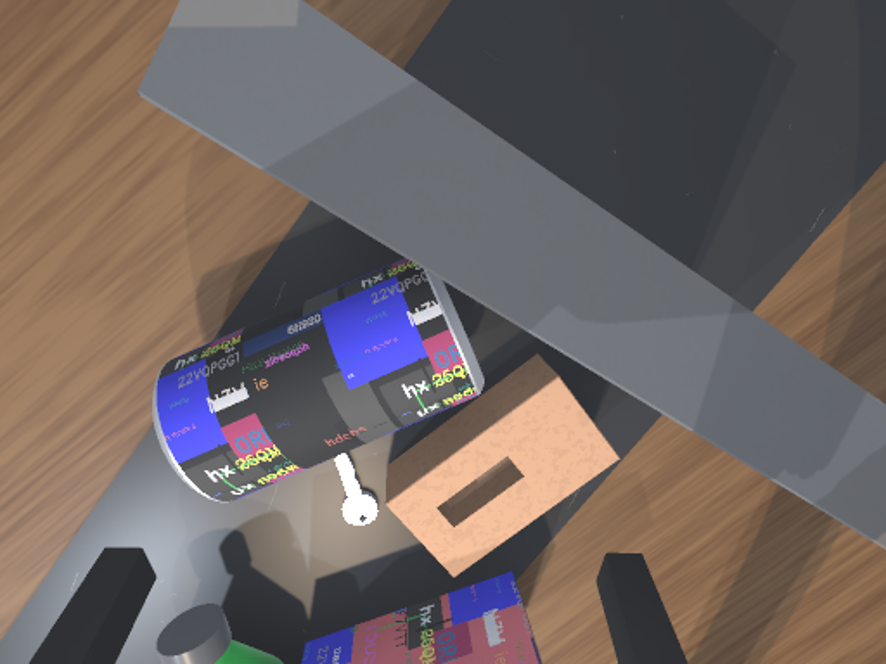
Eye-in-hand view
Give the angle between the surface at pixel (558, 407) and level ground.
~0°
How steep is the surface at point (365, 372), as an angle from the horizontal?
~6°
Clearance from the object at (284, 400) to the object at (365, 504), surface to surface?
~2 centimetres
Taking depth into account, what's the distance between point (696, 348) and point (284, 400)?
~15 centimetres
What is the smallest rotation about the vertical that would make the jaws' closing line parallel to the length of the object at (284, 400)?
~24°
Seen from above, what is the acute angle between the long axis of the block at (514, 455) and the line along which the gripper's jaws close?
~39°
